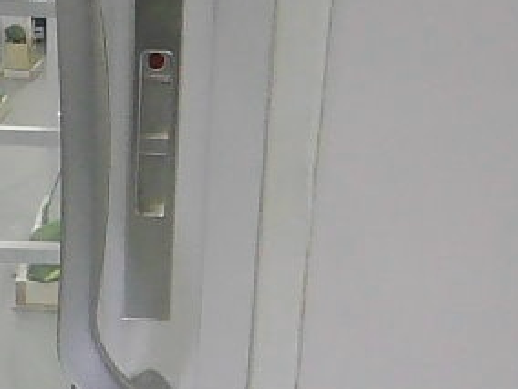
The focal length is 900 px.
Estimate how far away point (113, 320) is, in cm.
54.1
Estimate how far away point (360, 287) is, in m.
0.531
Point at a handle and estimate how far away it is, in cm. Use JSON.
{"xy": [84, 152], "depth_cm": 43.9}
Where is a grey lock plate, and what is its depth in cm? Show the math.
Pixel: (154, 114)
Endpoints: (131, 120), (177, 121)
Size in pixels = sqrt((177 - 131)^2 + (121 - 120)^2) = 46 px
Real size ≈ 2.5 cm
Depth = focal length * real size / size in pixels = 900 * 2.5 / 46 = 48.9 cm
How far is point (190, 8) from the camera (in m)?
0.479
